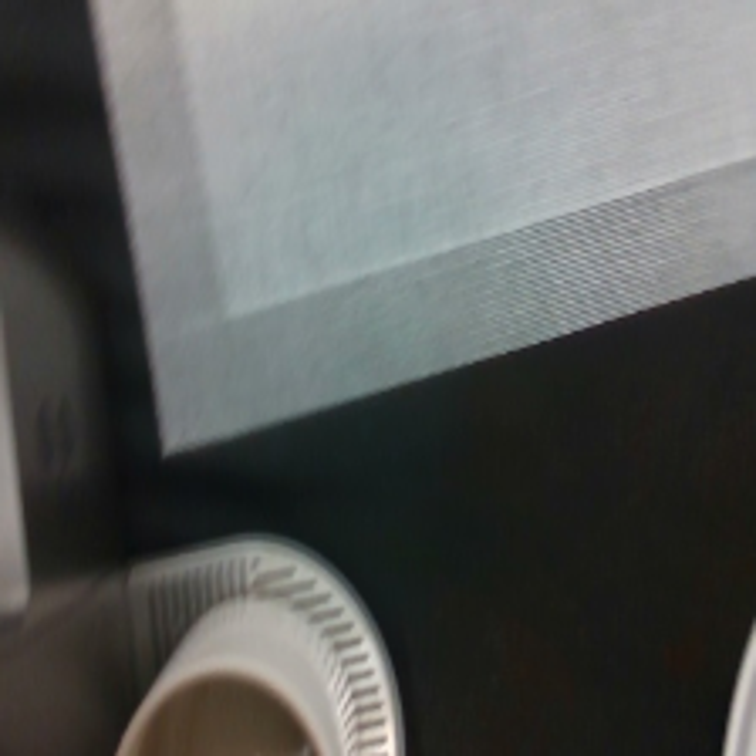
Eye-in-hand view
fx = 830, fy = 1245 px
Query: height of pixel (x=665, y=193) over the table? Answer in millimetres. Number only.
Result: 0
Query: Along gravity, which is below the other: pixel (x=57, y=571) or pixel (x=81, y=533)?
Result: pixel (x=81, y=533)
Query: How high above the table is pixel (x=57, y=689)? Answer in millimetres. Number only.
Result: 114
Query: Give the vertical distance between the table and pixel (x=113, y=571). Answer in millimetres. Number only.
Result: 35
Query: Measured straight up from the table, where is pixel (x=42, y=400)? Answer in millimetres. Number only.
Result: 98
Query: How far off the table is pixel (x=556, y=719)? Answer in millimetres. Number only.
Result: 0
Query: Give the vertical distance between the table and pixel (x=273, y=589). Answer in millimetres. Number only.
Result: 22
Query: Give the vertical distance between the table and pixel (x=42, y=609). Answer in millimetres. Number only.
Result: 121
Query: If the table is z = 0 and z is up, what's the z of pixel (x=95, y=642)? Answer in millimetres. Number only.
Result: 68
